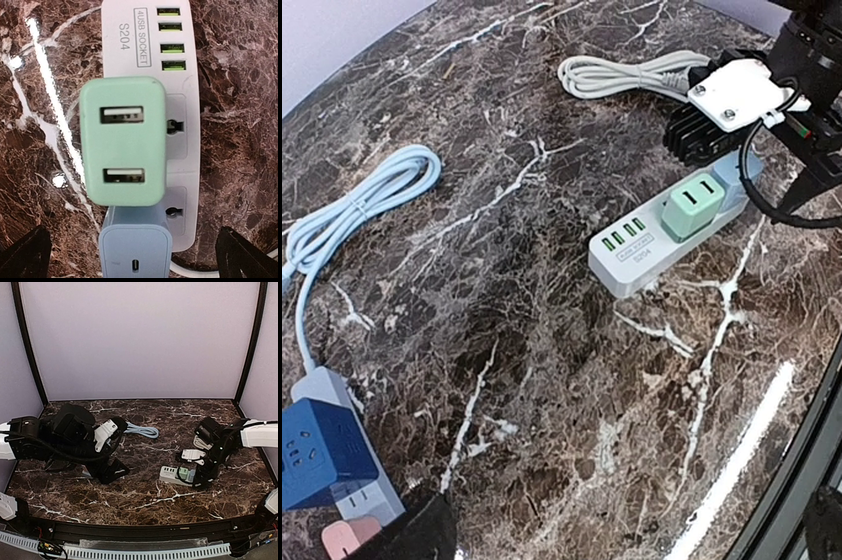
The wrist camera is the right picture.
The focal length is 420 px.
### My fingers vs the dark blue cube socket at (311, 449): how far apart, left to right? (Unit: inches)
7.8 inches left.

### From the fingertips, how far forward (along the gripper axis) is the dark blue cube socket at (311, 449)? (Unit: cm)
8.0 centimetres.

